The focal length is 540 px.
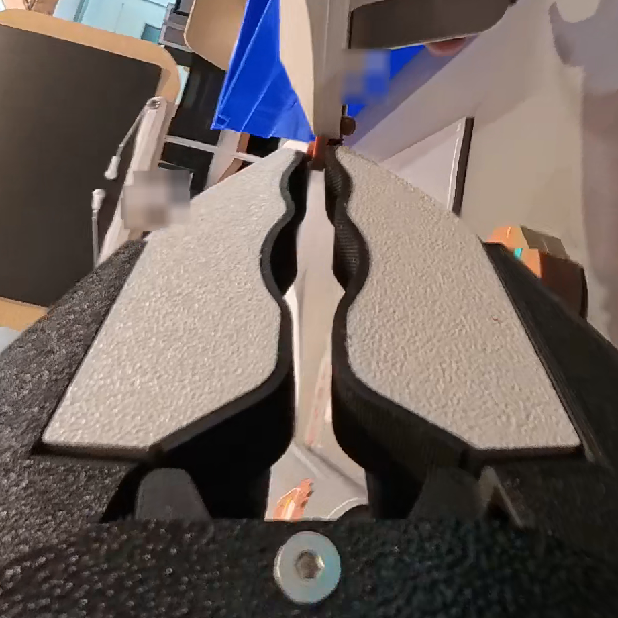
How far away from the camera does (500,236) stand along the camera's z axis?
0.620ft

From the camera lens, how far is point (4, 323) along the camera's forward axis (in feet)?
1.900

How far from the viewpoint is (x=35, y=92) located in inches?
22.26

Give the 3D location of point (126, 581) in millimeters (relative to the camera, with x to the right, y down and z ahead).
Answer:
(-16, 23, 54)

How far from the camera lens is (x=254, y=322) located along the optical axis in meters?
0.081

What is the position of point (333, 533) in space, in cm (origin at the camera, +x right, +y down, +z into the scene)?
(0.2, 2.0, 5.7)

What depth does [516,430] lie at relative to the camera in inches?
2.71

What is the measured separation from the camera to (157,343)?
78 mm

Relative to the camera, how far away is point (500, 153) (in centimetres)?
22.4

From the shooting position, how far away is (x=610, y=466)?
0.066 m

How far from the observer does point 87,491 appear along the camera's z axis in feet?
0.211

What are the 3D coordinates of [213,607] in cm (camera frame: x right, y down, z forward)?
(-0.8, 2.5, 5.3)
